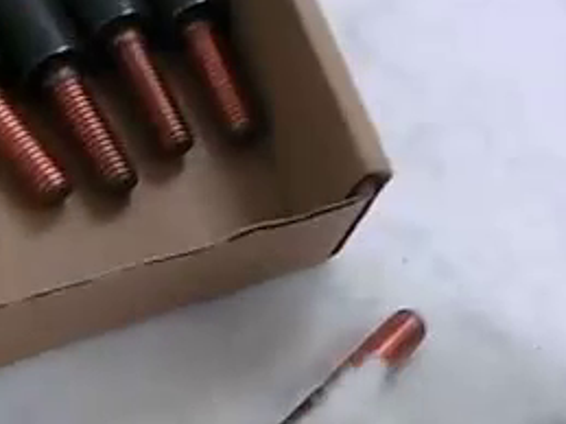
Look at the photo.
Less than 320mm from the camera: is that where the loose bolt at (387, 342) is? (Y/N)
Y

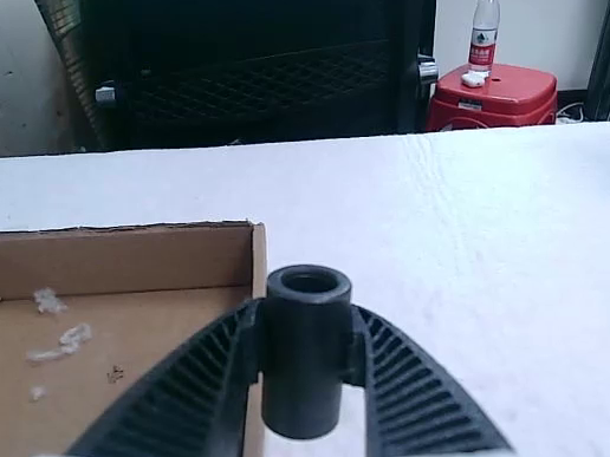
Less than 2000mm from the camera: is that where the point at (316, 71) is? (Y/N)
Y

